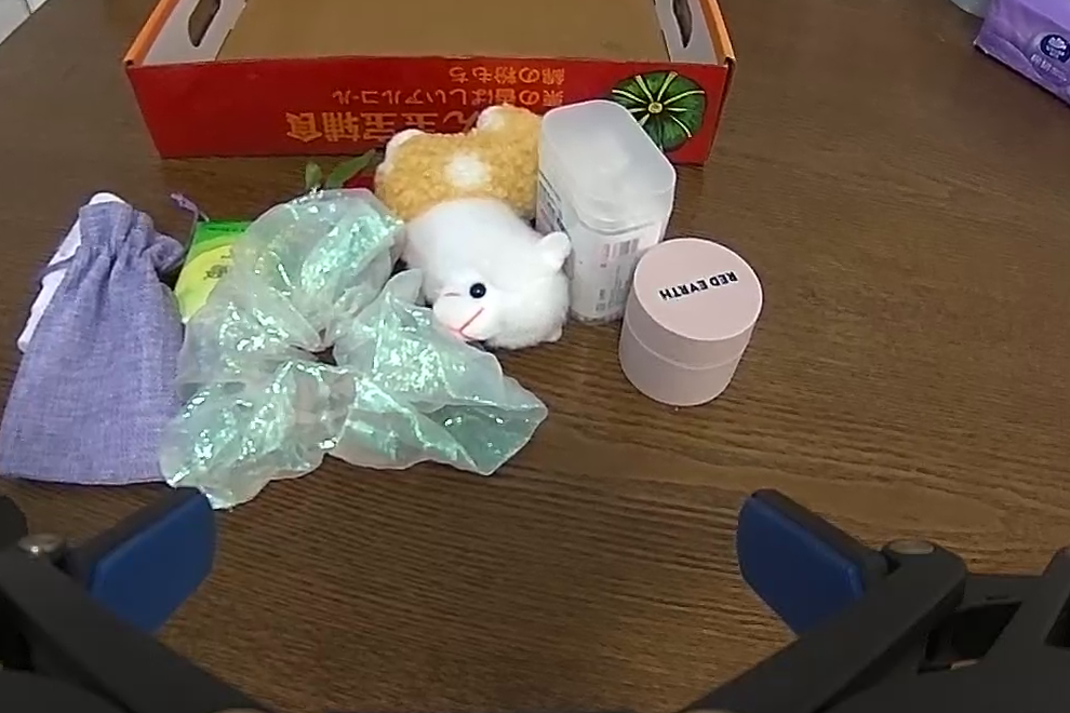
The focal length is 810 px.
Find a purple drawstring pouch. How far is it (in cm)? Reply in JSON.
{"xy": [91, 348], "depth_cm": 34.0}
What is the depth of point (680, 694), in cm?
26.9
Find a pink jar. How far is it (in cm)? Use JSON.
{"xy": [691, 321], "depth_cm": 31.4}
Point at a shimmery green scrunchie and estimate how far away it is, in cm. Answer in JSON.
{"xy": [339, 348], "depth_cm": 32.2}
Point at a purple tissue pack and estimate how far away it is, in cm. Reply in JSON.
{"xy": [1064, 45], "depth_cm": 48.5}
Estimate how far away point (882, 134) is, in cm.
47.5
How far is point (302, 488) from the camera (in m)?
0.323
